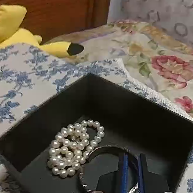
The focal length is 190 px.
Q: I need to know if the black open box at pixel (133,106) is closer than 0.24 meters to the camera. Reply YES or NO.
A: YES
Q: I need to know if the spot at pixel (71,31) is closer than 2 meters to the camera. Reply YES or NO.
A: YES
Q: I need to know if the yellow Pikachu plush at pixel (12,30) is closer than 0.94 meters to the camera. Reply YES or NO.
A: YES
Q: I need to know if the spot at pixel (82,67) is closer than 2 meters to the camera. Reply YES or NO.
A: YES
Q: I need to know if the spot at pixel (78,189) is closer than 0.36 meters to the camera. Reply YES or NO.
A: YES
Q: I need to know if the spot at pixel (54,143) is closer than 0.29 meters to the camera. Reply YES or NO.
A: YES
